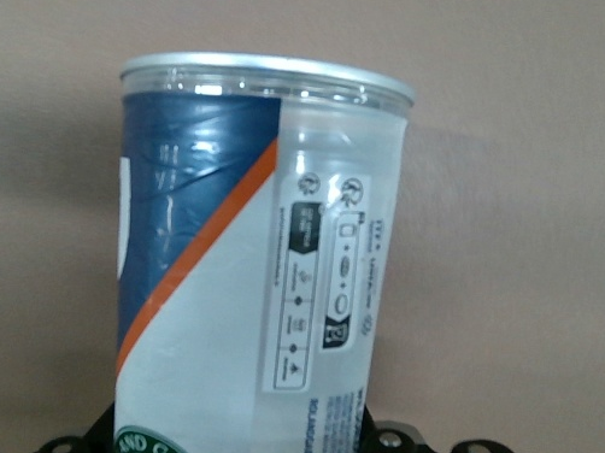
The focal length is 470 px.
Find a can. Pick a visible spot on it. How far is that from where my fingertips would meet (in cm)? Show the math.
Where the fingertips would meet: at (242, 394), depth ≈ 16.4 cm
Can: at (260, 163), depth ≈ 8.8 cm
Ahead = object depth - fingertip depth = 8.8 - 16.4 = -7.6 cm
Right of the fingertips ≈ 0.9 cm
Down from the fingertips ≈ -7.1 cm
Distance = √(ahead² + right² + down²) = √((-7.6)² + 0.9² + (-7.1)²) = 10.4 cm
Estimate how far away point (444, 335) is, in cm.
17.6
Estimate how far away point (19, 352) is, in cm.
17.5
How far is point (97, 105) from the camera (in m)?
0.16
